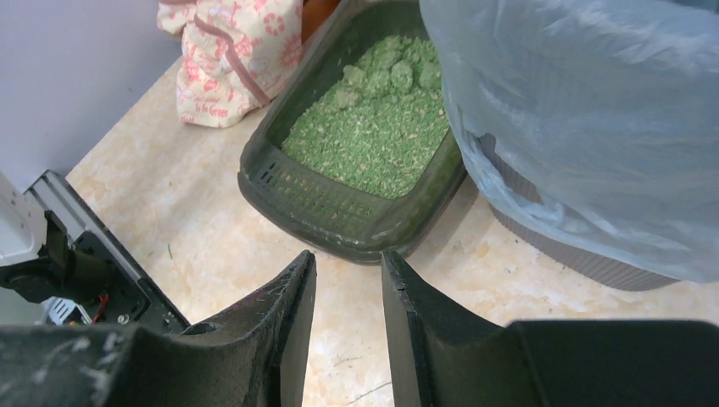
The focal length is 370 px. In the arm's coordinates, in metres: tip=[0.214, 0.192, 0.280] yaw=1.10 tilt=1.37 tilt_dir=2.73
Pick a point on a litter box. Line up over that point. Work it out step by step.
Litter box: at (350, 222)
Going straight down, the gripper lands at: (424, 345)
Offset right in the image ≈ -0.058 m
Offset up in the image ≈ 0.111 m
Image right, in the arm's axes = (cos(yaw), sin(yaw)) = (cos(1.10), sin(1.10)) = (0.454, 0.891)
Image up, in the arm's axes = (-sin(yaw), cos(yaw)) = (-0.891, 0.454)
Move = offset right * image right + offset up * image up = -0.058 * (0.454, 0.891) + 0.111 * (-0.891, 0.454) = (-0.125, -0.001) m
Goal = tip + move = (0.214, 0.192) + (-0.125, -0.001) = (0.089, 0.191) m
Length of the move = sqrt((-0.125)^2 + (-0.001)^2) = 0.125 m
Lined up to begin with (within 0.02 m)? 0.125 >= 0.02, so no
